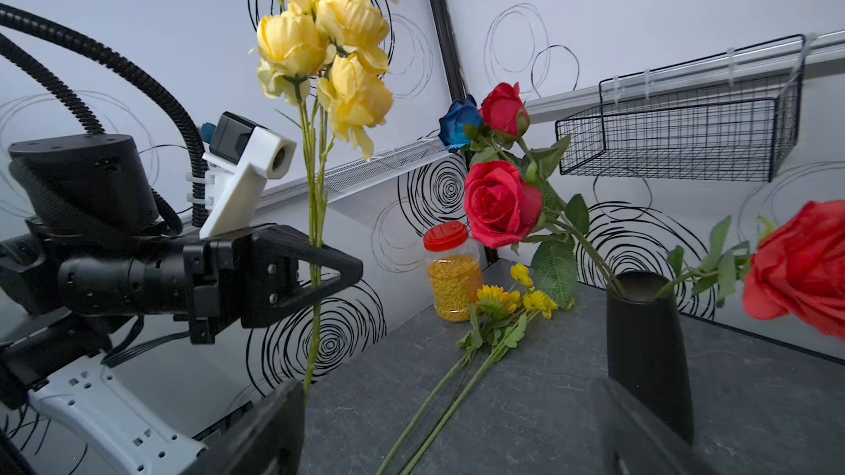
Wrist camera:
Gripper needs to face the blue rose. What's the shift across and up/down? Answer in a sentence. To face the blue rose head-on, the hand should translate 0.4 inches to the right and 0.3 inches up.
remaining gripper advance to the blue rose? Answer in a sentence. The fingertips would draw even with the blue rose after a forward move of 12.7 inches.
